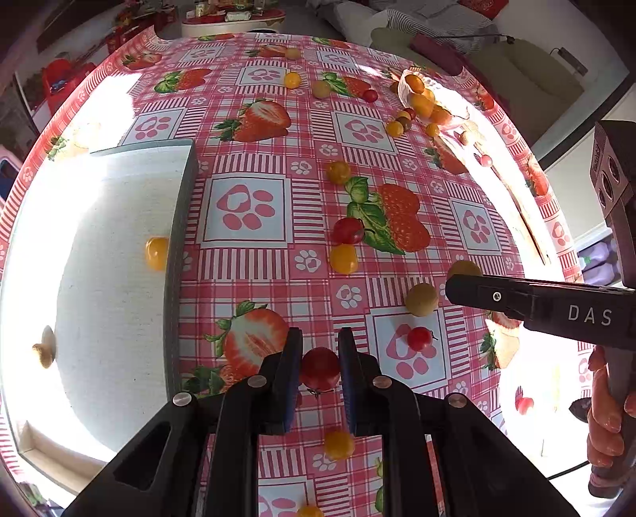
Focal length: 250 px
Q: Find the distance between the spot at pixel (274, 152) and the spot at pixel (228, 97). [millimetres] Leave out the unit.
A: 127
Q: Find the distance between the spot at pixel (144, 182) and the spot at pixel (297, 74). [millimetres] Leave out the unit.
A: 233
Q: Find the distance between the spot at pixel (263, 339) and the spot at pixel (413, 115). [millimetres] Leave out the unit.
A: 339
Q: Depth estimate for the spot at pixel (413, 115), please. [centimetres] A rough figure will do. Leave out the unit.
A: 28
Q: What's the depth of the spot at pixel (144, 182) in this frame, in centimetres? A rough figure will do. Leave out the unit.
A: 17
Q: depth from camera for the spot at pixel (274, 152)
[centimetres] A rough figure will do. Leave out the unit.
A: 21
